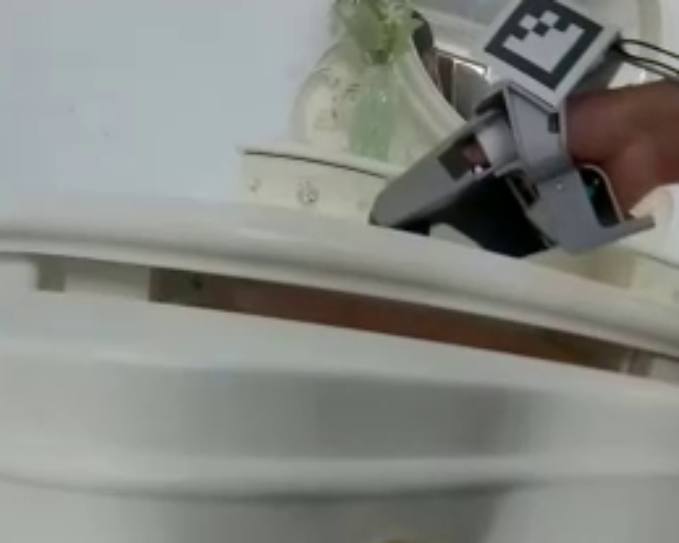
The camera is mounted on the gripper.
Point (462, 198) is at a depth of 28.6 cm.
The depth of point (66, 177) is 64.3 cm.
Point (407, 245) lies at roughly 19.4 cm from the camera.
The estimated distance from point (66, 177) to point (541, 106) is 72.1 cm.
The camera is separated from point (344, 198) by 48.6 cm.
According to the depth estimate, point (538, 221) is 24.3 cm from the camera.
